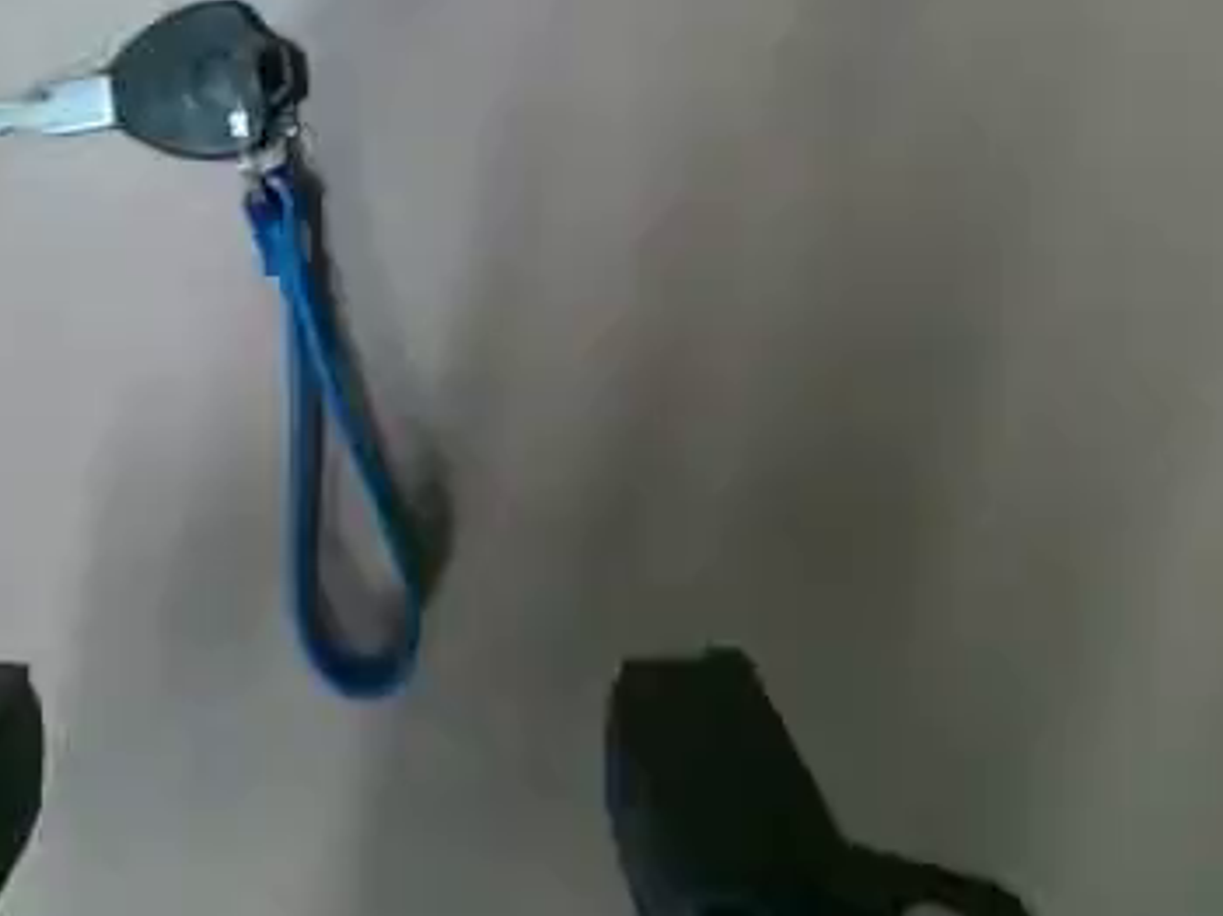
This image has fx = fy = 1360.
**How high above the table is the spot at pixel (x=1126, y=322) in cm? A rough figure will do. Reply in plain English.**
Its height is 0 cm.

